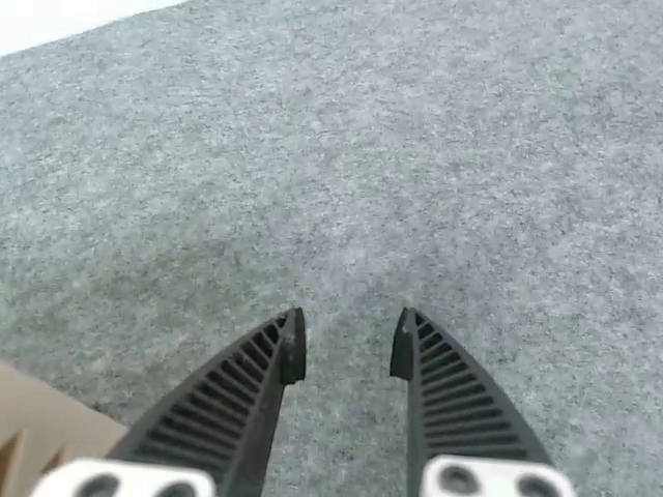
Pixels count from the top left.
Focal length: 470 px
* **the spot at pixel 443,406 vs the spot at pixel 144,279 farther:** the spot at pixel 144,279
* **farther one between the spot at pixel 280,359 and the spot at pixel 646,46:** the spot at pixel 646,46
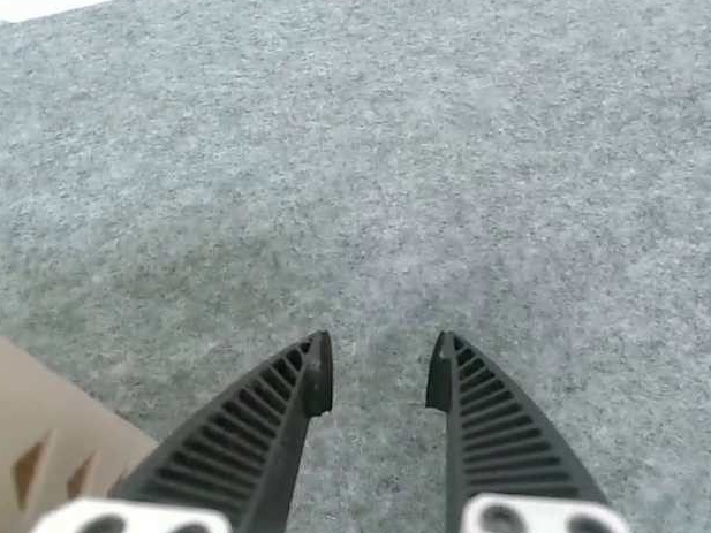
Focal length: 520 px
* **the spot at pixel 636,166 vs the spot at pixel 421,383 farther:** the spot at pixel 636,166
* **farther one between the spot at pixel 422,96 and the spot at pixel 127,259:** the spot at pixel 422,96
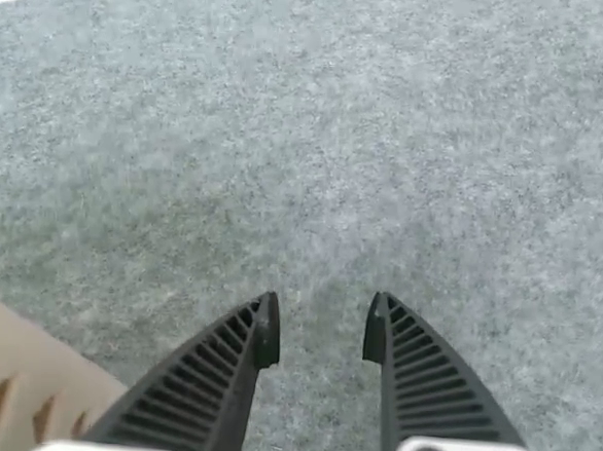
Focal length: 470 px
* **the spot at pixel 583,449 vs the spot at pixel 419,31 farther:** the spot at pixel 419,31
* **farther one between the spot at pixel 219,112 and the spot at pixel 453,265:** the spot at pixel 219,112
